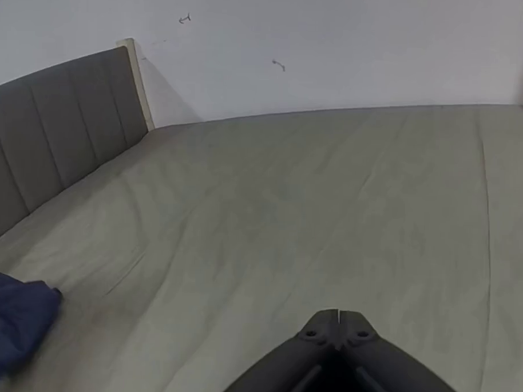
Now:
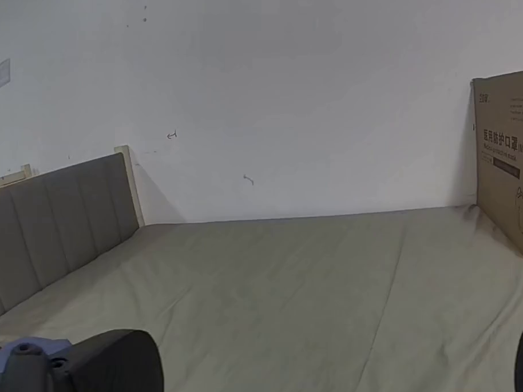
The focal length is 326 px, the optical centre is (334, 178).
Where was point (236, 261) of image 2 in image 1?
[268, 157]
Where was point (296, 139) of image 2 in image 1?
[338, 14]
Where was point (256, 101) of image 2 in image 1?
out of view
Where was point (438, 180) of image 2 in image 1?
[504, 75]
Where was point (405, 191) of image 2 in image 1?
[468, 83]
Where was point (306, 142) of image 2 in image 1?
[351, 19]
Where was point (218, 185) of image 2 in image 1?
[242, 74]
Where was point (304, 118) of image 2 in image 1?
out of view
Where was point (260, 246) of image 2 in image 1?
[297, 139]
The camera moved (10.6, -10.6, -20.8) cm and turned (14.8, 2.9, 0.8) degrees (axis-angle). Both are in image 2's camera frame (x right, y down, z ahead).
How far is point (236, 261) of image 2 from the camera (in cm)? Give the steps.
Same point in image 1: (268, 157)
Lens distortion: too large to triangulate
Estimated depth ≈ 93.0 cm
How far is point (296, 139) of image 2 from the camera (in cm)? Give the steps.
Same point in image 1: (338, 14)
Lens distortion: too large to triangulate
Estimated depth ≈ 126.5 cm
